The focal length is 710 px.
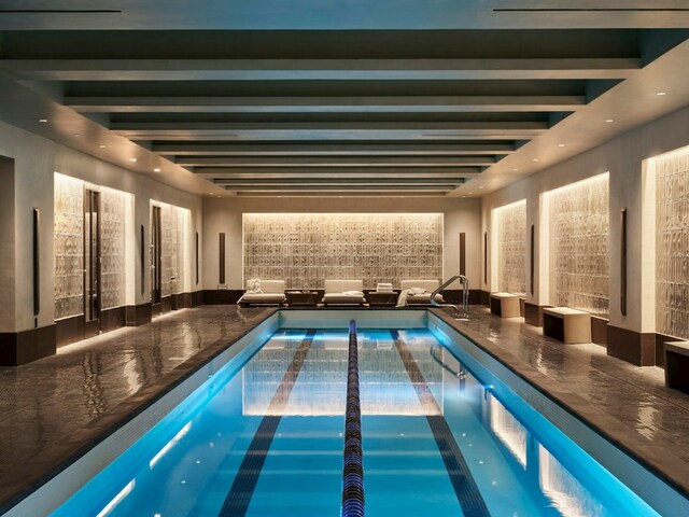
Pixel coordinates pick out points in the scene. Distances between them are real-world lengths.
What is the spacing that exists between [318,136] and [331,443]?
17.1 feet

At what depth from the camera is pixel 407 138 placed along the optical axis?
10.4 m

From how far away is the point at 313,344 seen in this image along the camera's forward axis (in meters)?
13.2

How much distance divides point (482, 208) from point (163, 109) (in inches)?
553

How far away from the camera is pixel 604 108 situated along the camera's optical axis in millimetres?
8344

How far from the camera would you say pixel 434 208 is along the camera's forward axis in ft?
69.8

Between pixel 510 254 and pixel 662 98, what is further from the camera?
pixel 510 254

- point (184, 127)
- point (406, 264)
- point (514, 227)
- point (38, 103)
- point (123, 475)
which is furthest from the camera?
point (406, 264)

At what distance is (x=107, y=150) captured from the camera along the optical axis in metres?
11.6

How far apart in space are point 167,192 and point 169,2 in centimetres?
1250

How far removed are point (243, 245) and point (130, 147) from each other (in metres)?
10.4

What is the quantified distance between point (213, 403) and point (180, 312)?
1043cm

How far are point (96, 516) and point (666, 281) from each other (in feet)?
24.9

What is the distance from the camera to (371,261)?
70.8 ft

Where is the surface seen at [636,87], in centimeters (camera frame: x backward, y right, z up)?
(-734, 300, 175)

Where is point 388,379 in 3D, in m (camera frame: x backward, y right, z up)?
(-9.50, 0.58, -1.61)

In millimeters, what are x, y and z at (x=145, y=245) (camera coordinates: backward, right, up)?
(-15336, -4262, 289)

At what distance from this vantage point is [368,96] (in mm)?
8383

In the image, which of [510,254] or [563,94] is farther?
[510,254]

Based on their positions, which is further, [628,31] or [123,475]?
[628,31]

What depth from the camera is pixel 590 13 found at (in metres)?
5.34

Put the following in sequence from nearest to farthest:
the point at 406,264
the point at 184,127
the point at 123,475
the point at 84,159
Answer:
the point at 123,475
the point at 184,127
the point at 84,159
the point at 406,264

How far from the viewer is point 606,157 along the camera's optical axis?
1106 centimetres
